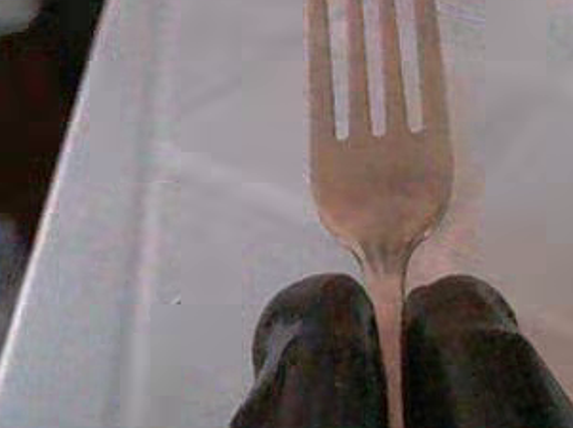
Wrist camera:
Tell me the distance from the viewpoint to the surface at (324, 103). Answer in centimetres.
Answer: 14.7
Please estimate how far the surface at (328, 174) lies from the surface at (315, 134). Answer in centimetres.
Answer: 1.1
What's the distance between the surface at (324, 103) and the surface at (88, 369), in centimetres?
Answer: 7.8
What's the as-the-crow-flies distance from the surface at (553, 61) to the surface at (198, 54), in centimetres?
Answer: 13.8
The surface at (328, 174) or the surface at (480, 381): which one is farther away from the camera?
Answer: surface at (328, 174)
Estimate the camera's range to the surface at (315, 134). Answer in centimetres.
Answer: 13.2
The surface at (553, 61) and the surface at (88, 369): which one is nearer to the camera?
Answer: surface at (88, 369)
